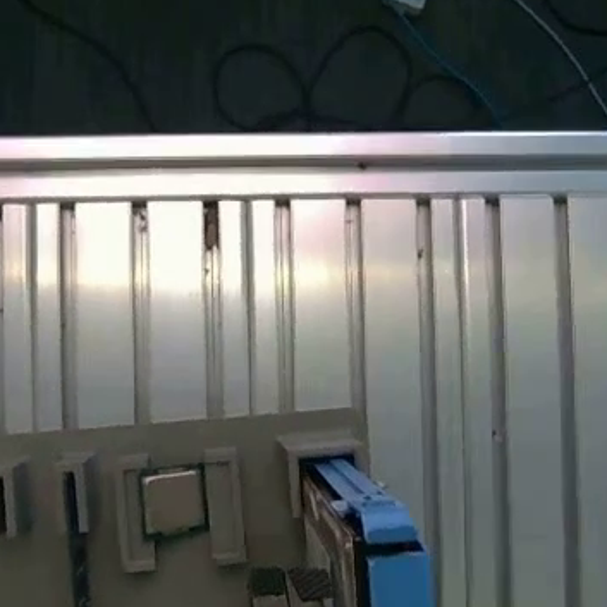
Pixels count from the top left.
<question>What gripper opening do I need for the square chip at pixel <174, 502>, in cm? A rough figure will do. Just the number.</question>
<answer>3</answer>
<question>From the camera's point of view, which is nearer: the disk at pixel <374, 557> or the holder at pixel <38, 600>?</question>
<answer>disk</answer>
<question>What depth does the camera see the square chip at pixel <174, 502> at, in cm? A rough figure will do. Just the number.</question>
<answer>36</answer>
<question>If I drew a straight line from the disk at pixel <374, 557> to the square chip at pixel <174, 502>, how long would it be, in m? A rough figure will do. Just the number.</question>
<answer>0.16</answer>
